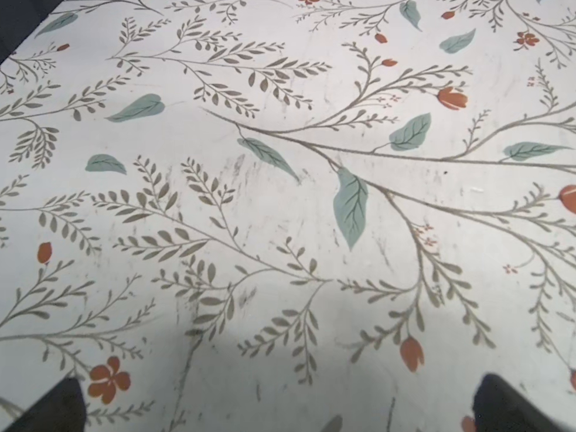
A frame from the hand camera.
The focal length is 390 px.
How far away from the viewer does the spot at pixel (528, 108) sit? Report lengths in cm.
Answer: I'd estimate 20.6 centimeters.
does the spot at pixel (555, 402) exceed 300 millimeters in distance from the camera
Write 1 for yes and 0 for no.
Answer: 0
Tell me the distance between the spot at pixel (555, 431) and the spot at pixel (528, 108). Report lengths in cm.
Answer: Just about 17.3 centimeters.
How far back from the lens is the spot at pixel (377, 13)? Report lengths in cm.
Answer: The depth is 25.8 centimeters.
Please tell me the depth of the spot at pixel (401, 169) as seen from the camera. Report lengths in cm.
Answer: Approximately 18.9 centimeters.
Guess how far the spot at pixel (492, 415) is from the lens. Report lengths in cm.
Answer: Roughly 9.3 centimeters from the viewpoint.
